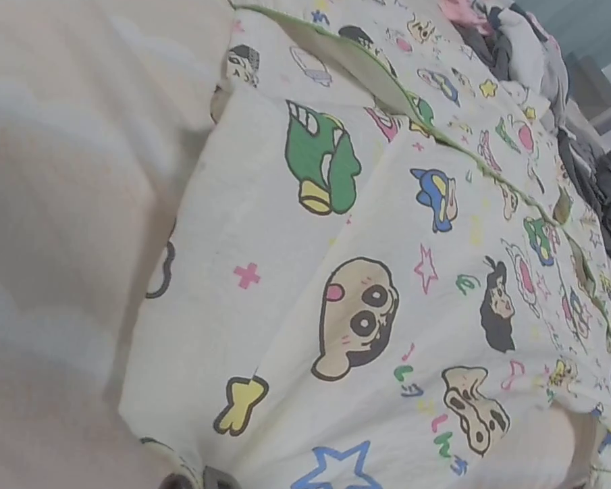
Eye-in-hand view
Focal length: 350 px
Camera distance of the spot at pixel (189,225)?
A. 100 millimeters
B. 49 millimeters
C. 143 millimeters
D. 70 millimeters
A
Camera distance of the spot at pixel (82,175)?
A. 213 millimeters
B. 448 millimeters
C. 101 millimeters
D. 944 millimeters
C
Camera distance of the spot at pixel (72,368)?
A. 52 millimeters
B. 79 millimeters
B
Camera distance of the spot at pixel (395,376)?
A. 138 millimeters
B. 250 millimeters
A
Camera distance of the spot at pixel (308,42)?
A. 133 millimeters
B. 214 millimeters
B
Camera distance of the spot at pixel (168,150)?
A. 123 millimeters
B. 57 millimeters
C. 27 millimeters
A
